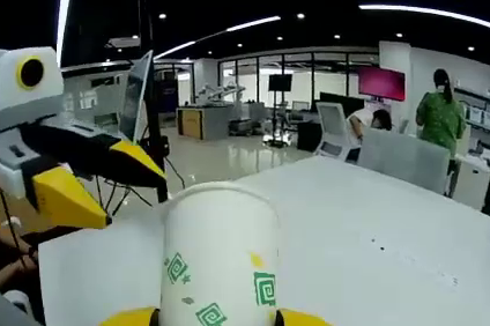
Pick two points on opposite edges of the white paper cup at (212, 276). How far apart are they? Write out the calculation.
True size ≈ 5.1 cm
Opposite edges: (161, 275), (276, 278)
Size in the image = √((276 − 161)² + (278 − 275)²) = 115 px
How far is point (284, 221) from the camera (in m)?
0.56
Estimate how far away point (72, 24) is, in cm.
312.0
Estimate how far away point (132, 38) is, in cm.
438.4
